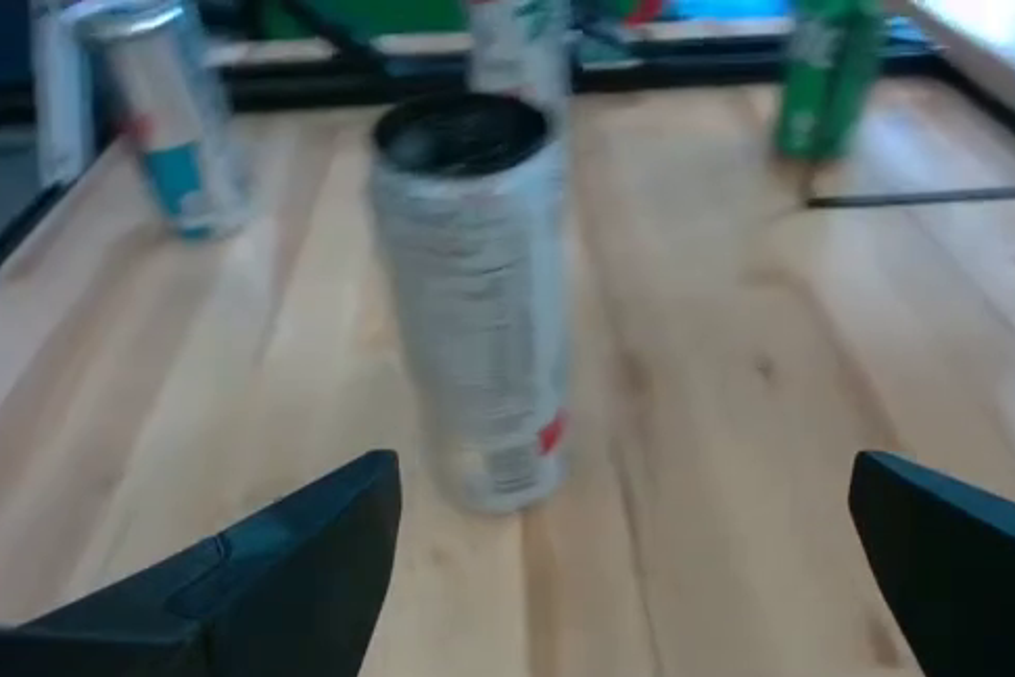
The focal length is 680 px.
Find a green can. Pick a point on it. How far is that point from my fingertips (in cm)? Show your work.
Where the fingertips would meet: pixel (646, 489), depth: about 10.9 cm
Green can: pixel (836, 40), depth: about 42.9 cm
Ahead = object depth - fingertip depth = 42.9 - 10.9 = 32.0 cm
Right of the fingertips: about 15.2 cm
Down from the fingertips: about -23.0 cm
Straight-line distance = sqrt(ahead^2 + right^2 + down^2) = sqrt(32.0^2 + 15.2^2 + (-23.0)^2) = 42.2 cm
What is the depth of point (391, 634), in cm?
24.7
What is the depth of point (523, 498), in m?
0.28
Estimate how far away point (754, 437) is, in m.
0.31
